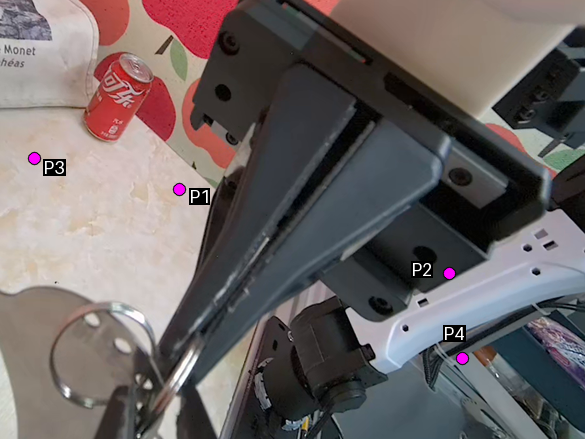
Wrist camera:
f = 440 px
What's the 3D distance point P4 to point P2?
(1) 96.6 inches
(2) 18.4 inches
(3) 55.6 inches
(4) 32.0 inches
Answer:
4
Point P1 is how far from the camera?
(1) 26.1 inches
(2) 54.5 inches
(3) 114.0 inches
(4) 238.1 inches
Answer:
1
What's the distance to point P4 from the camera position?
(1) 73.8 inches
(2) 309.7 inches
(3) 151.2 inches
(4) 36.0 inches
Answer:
4
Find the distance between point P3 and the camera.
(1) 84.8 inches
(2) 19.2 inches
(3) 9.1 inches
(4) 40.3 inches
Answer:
2
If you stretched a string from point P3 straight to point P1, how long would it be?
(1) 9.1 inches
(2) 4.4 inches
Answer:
1
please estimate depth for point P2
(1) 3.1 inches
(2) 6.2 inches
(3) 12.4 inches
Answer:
2
